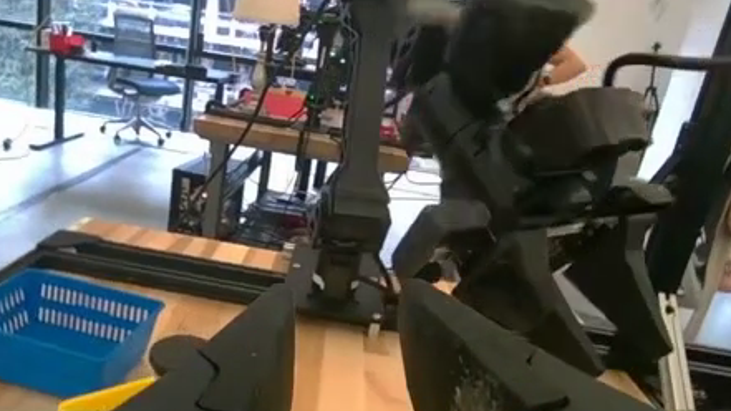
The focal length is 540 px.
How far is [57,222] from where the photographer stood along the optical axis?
2.834 m

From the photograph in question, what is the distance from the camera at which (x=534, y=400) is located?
0.063 meters

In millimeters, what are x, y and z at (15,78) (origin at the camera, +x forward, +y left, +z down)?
(4339, 3042, -1108)

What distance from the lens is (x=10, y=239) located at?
99.81 inches

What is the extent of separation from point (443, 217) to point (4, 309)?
44.4 centimetres

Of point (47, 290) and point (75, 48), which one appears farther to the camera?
point (75, 48)

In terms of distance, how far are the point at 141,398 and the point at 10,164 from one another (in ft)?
14.325

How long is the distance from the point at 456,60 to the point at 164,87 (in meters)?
4.550

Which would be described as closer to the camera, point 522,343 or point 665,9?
point 522,343

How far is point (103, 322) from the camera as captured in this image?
51.1cm

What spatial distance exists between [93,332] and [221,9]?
4.065 m

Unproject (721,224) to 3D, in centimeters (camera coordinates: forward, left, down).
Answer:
(206.2, -126.5, 6.9)

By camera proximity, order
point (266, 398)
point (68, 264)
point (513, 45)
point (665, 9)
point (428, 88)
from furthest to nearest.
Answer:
point (665, 9) > point (68, 264) > point (428, 88) > point (513, 45) > point (266, 398)

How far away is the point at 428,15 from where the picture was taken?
40.3 centimetres

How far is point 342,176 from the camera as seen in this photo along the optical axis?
1.992ft

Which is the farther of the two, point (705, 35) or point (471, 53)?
point (705, 35)

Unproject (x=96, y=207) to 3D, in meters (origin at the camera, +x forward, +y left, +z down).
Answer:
(3.163, 1.667, 0.015)

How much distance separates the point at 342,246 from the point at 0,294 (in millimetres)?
358

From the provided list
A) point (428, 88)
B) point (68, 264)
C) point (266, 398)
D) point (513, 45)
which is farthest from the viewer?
point (68, 264)

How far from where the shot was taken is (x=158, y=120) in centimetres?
453.2

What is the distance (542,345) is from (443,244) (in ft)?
0.245

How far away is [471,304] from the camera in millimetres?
302

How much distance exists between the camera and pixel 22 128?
13.756ft
